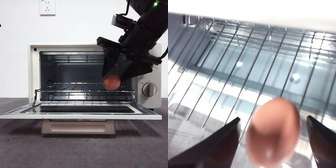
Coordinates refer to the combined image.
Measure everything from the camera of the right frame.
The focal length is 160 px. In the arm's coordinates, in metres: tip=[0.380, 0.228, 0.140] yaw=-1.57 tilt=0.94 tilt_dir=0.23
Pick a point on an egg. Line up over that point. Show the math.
Egg: at (274, 131)
Going straight down, the gripper lands at: (274, 121)
Offset right in the image ≈ 0.003 m
Offset up in the image ≈ -0.010 m
Image right, in the arm's axes = (cos(yaw), sin(yaw)) = (cos(-1.57), sin(-1.57)) = (0.001, -1.000)
Image up, in the arm's axes = (-sin(yaw), cos(yaw)) = (1.000, 0.001)
Move = offset right × image right + offset up × image up = 0.003 × (0.001, -1.000) + (-0.010) × (1.000, 0.001) = (-0.010, -0.003) m
Goal = tip + move = (0.380, 0.228) + (-0.010, -0.003) = (0.370, 0.225) m
Distance to move = √((-0.010)² + (-0.003)²) = 0.010 m
Lined up before moving (within 0.02 m)? 0.010 < 0.02, so yes
